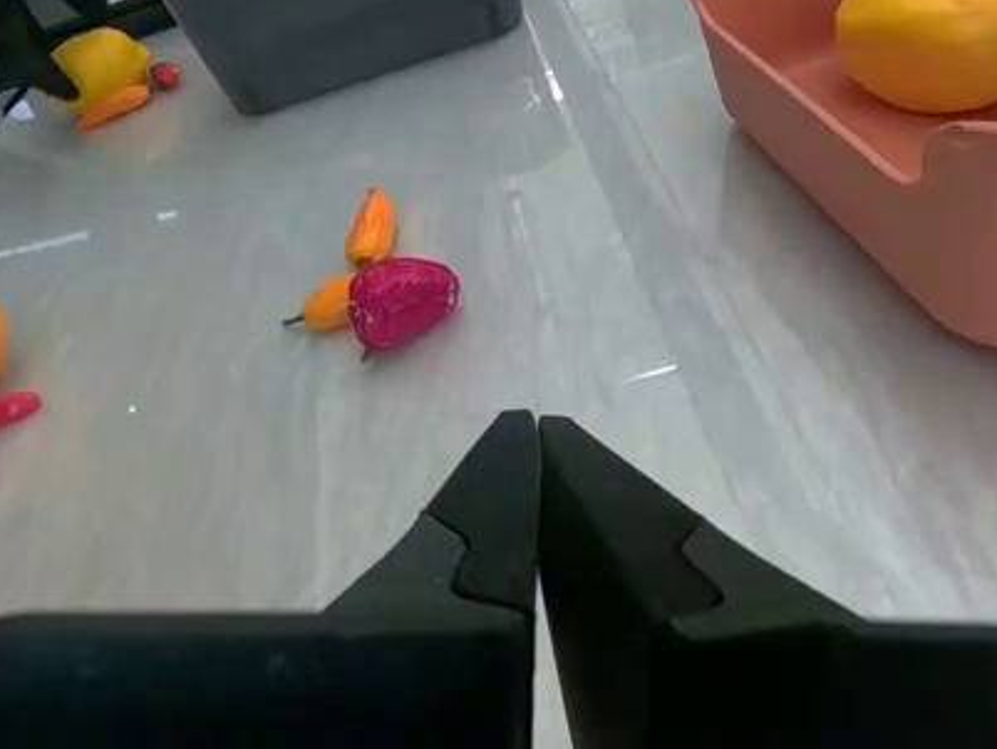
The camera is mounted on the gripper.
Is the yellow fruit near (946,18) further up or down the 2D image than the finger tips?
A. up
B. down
A. up

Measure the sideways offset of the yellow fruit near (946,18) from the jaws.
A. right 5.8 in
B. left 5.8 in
A. right 5.8 in

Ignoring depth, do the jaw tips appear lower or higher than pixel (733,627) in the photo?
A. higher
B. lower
A. higher

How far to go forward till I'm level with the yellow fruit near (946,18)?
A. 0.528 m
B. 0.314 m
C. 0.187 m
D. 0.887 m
C. 0.187 m

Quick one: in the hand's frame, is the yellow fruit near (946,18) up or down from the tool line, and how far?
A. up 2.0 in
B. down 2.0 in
A. up 2.0 in

